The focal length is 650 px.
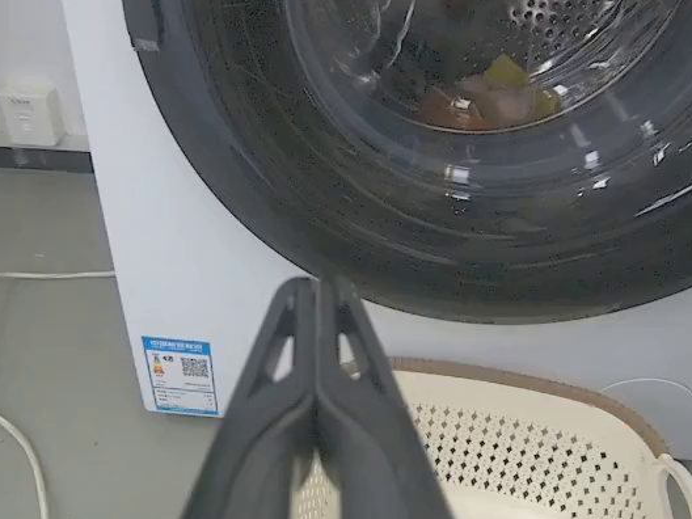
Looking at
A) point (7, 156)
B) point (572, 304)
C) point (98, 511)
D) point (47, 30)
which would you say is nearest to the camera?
point (572, 304)

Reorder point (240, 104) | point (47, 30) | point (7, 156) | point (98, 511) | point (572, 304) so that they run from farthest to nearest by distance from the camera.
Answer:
point (7, 156) → point (47, 30) → point (98, 511) → point (572, 304) → point (240, 104)

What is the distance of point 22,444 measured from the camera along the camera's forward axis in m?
0.69

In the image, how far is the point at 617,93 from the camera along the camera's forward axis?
0.47 metres

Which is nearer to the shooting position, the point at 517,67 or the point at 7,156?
the point at 517,67

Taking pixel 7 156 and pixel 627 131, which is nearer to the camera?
pixel 627 131

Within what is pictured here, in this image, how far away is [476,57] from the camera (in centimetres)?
47.4

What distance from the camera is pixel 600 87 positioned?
0.47 meters

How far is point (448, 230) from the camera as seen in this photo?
48.5cm

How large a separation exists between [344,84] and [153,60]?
140 millimetres

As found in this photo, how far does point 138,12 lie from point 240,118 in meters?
0.10

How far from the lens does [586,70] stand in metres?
0.47

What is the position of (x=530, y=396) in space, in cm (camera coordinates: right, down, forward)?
(16.7, 12.5, 58.8)

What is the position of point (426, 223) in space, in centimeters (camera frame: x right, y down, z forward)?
(6.0, -2.7, 48.6)

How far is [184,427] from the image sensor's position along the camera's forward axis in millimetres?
715

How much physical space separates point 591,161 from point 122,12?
35.3cm

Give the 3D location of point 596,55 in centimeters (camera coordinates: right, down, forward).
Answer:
(17.9, -14.5, 45.9)

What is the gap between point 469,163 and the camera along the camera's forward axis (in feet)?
1.66

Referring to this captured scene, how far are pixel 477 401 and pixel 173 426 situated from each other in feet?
1.11

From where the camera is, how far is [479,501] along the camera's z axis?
646 mm

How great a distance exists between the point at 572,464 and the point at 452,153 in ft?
1.04

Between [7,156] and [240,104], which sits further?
[7,156]

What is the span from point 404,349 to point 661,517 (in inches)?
9.59
